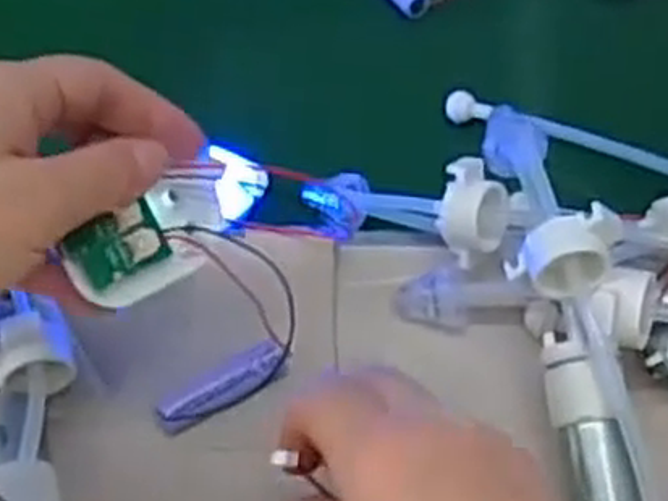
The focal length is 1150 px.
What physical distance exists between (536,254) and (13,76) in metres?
0.180

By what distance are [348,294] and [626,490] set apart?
13.2 centimetres

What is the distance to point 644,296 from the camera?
0.394 metres

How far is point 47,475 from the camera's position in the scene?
0.393 meters

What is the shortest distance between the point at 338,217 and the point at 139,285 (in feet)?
0.455

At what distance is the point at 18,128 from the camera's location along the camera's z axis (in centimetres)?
31.2

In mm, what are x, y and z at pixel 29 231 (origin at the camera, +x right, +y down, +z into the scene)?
(-78, -5, 296)

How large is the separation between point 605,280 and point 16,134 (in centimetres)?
20.1

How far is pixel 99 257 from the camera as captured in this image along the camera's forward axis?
1.143ft

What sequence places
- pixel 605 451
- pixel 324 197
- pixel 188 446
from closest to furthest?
pixel 605 451, pixel 188 446, pixel 324 197

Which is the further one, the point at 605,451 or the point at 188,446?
the point at 188,446

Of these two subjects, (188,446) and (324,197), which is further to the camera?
(324,197)

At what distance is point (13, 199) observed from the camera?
0.951 feet

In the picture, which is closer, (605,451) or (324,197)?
(605,451)

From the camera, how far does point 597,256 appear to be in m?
0.392

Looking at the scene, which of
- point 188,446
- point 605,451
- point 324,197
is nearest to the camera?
point 605,451

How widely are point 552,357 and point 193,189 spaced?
0.445ft

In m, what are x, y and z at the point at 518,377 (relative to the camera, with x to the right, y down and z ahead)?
(0.069, 0.047, 0.432)

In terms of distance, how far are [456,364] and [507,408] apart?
0.083 feet

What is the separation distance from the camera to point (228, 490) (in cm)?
41.0

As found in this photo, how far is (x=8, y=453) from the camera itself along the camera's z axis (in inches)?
15.47

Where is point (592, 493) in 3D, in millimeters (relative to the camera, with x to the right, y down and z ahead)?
(86, 80, 381)

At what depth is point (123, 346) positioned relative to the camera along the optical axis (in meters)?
0.439
